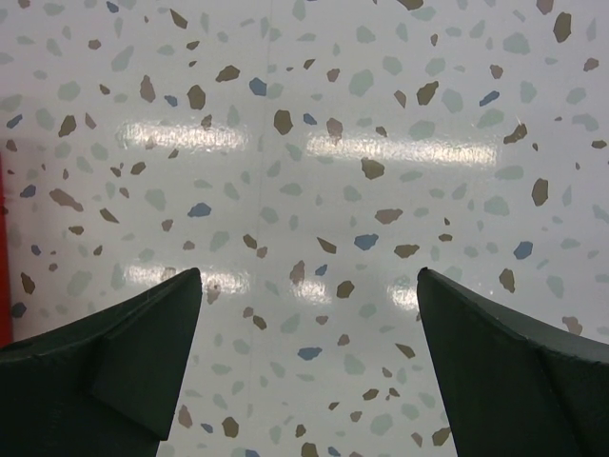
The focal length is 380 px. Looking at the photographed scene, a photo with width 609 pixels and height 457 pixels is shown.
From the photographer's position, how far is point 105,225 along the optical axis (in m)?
0.308

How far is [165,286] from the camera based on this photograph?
123mm

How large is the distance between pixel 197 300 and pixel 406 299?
0.638 ft

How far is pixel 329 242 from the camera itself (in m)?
0.296

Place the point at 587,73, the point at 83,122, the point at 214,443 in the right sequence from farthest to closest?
the point at 214,443
the point at 83,122
the point at 587,73

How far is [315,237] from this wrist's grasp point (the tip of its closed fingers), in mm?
148

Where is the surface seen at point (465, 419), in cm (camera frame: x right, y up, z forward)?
(4.3, -5.2, 10.5)

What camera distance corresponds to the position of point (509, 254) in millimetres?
287

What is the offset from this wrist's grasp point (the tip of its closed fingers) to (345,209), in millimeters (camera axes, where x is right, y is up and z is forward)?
(28, 37, 144)

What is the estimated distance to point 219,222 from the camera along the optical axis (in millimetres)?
301

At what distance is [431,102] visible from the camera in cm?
28.0

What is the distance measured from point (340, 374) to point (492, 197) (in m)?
0.185

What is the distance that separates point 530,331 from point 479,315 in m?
0.014

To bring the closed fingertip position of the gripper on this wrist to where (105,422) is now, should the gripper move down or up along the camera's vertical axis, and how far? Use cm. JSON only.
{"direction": "down", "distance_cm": 2.3}

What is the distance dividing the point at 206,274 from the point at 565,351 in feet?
0.893

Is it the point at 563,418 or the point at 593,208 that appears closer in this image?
the point at 563,418

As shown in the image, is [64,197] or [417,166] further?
[64,197]

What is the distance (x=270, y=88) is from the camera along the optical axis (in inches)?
11.31

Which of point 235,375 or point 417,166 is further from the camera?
point 235,375

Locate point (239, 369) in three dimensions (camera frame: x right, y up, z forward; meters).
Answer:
(-0.061, -0.114, 0.313)

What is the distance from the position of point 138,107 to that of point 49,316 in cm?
19.5

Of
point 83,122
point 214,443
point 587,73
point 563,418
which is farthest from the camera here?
point 214,443

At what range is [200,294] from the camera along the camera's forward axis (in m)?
0.150

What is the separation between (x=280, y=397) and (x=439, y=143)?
0.242 m

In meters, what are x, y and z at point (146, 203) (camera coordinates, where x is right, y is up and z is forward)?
(-0.135, 0.025, 0.304)

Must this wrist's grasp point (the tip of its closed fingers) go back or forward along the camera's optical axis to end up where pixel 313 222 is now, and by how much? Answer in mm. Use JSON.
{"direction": "forward", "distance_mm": 146}

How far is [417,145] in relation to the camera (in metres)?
0.284
